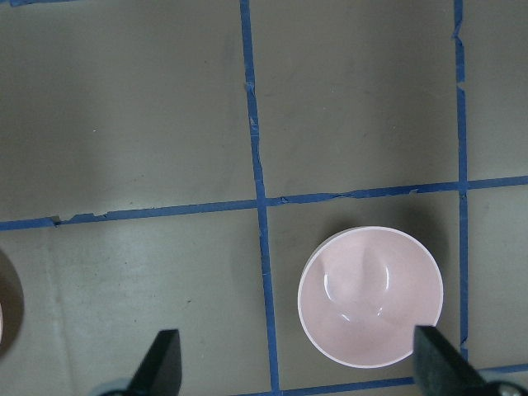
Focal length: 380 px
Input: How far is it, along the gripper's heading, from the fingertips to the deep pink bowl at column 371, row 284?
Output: Roughly 287 millimetres.
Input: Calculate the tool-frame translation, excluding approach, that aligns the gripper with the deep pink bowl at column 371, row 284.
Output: The gripper should go 112 millimetres to the right and 71 millimetres down.
